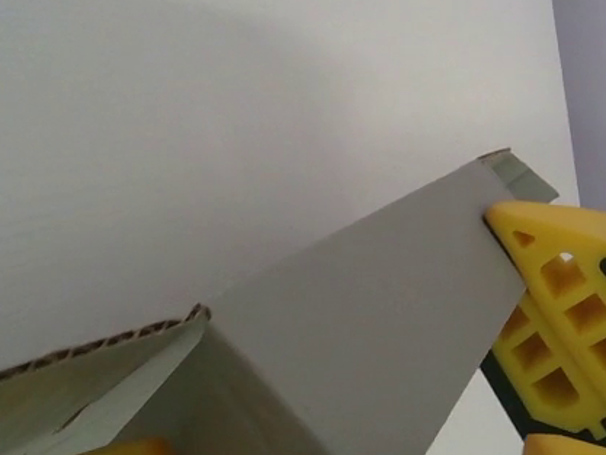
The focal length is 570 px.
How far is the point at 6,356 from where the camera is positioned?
176 mm

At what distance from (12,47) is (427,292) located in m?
0.155

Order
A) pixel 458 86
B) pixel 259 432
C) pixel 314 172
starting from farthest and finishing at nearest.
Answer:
pixel 458 86, pixel 314 172, pixel 259 432

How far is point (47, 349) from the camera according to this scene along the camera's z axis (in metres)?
0.185

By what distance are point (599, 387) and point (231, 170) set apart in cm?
16.7

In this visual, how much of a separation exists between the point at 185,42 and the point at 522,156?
365 millimetres

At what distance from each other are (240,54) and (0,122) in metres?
0.113

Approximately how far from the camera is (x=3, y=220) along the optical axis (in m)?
0.179

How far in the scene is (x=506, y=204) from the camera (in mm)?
154

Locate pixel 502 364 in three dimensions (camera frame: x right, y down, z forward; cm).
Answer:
(5.5, 3.8, 15.4)

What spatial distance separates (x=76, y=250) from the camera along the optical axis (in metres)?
0.196

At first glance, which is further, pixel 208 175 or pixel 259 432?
pixel 208 175

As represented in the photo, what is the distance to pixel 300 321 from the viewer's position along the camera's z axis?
9.2 centimetres

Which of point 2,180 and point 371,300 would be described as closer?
point 371,300

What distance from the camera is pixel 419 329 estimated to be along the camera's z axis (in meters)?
0.106

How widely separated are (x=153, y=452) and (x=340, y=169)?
237 millimetres

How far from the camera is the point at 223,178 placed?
0.247m

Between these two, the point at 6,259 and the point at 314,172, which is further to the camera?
the point at 314,172

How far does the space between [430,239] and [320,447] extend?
0.064 metres

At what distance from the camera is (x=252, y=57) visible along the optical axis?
26.7 cm

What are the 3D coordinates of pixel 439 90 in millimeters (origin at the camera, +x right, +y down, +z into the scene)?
(96, -96, 400)

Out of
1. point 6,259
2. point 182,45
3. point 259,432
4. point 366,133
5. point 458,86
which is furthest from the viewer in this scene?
point 458,86

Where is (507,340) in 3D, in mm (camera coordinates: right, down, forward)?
(56, 31, 152)
